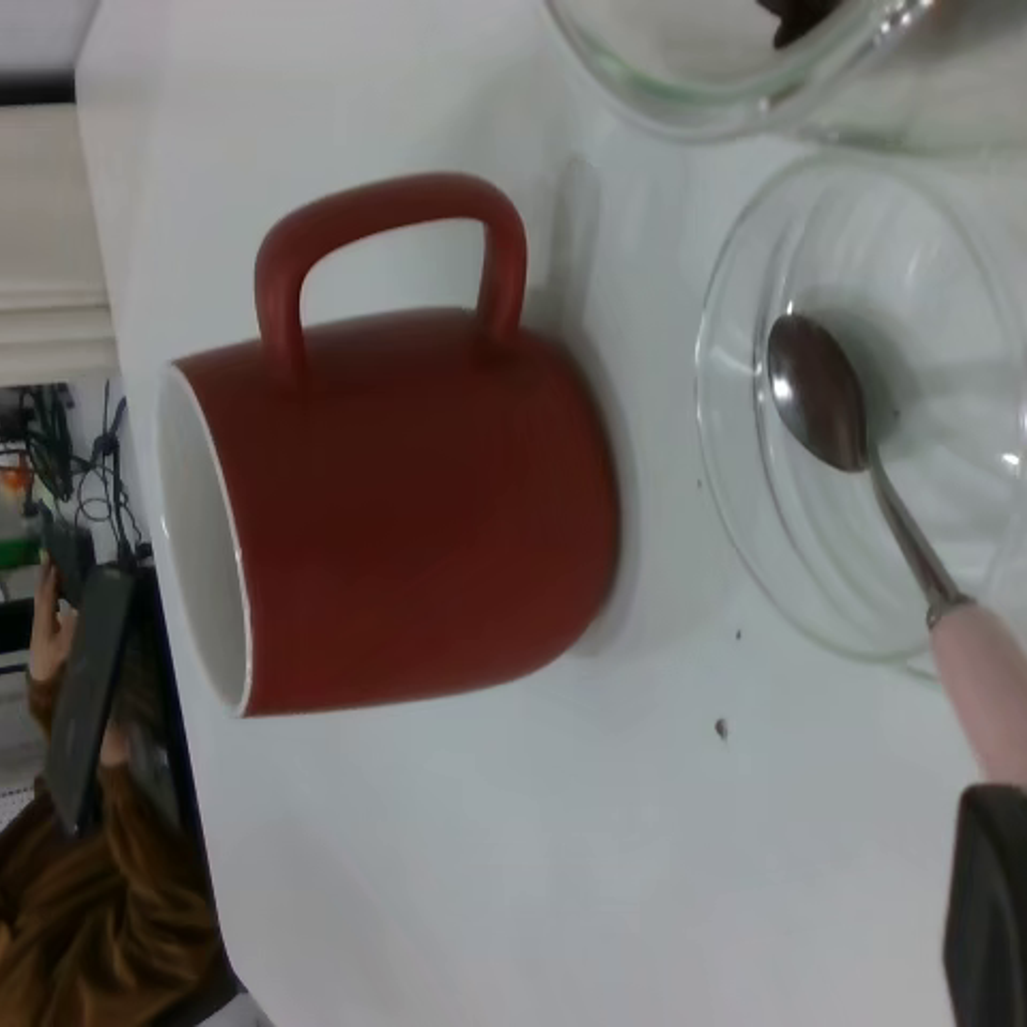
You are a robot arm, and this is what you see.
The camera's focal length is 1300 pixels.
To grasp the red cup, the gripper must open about eleven centimetres.
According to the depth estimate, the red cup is twenty-seven centimetres from the camera.
